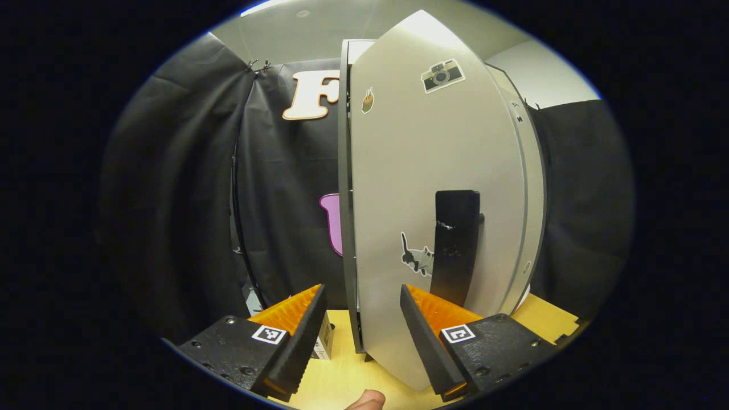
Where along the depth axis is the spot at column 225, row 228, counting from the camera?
0.503 m or so.
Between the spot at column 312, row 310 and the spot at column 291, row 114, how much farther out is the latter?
0.480 m behind.
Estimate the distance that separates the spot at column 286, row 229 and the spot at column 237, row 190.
I'd say 0.256 m.
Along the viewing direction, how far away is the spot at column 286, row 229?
Roughly 0.635 m from the viewpoint.
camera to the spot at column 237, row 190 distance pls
Around 0.557 m.
